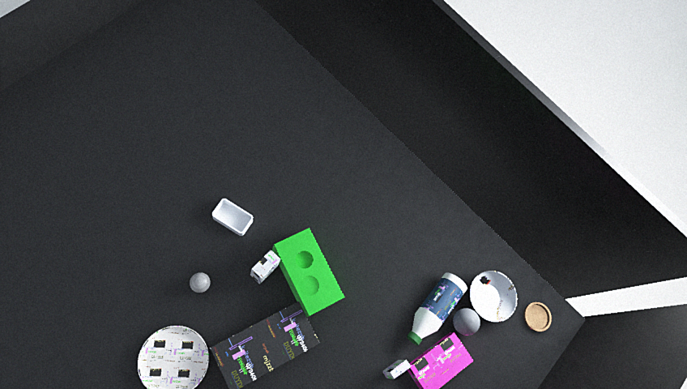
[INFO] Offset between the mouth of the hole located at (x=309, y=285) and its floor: 0.4 centimetres
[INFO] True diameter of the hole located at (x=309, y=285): 4.0 centimetres
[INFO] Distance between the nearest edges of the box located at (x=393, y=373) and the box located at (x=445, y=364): 0.5 centimetres
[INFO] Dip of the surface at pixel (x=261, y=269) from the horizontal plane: 1 deg
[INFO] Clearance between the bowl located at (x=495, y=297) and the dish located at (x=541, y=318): 4.2 centimetres
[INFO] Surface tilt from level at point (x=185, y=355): 0 deg
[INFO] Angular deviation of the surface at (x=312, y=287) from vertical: 90 deg
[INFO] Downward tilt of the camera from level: 69 deg
